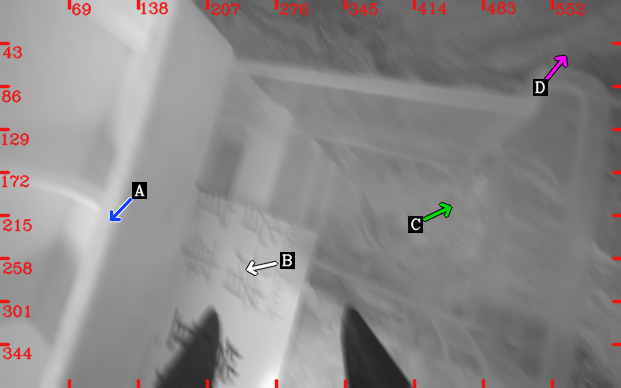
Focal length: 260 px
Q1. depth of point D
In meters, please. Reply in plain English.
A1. It's about 0.235 metres away.

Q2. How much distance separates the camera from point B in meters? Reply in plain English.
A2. Roughly 0.143 metres.

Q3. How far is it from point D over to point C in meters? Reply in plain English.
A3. Close to 0.148 metres.

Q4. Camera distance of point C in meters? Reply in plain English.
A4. Looks like 0.249 metres.

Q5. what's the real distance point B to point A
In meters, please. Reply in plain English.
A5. About 0.078 metres.

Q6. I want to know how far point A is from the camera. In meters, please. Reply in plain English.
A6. Estimated at 0.078 metres.

